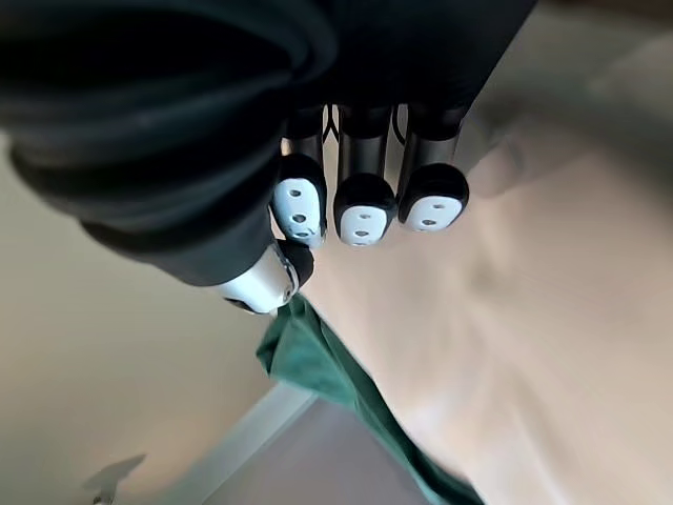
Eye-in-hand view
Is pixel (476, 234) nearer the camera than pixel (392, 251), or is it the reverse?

Pixel (476, 234) is nearer the lens.

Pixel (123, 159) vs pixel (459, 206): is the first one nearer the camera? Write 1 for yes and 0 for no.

1

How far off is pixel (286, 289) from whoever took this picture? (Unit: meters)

Around 0.118 metres.

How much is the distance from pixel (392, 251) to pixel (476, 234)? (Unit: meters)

That's roughly 0.055 metres.

